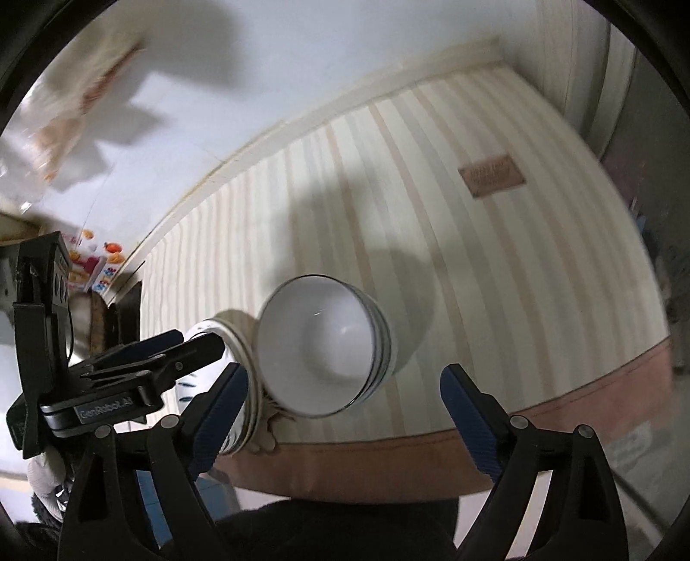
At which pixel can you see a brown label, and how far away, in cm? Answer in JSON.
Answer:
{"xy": [490, 174], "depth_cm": 25.8}

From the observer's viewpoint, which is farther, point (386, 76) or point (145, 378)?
point (386, 76)

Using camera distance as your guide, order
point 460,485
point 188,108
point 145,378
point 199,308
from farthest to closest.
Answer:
point 199,308
point 188,108
point 460,485
point 145,378

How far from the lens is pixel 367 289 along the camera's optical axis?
298 mm

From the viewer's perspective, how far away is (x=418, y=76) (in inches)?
12.41

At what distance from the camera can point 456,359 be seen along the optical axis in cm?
24.1

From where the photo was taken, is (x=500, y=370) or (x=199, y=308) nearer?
(x=500, y=370)

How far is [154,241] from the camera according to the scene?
564mm

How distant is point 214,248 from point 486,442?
19.12 inches

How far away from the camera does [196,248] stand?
1.553 ft

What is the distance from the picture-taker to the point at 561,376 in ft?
0.611

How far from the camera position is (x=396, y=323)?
0.906 ft

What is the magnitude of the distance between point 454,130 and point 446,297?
0.749 feet

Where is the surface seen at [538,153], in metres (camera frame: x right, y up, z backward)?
(0.245, 0.173, -0.232)

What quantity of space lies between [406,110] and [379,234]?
0.214 metres

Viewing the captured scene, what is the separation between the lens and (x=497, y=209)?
0.248 metres

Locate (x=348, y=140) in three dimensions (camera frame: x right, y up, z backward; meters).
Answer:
(0.008, 0.228, -0.355)

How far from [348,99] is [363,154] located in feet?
0.406
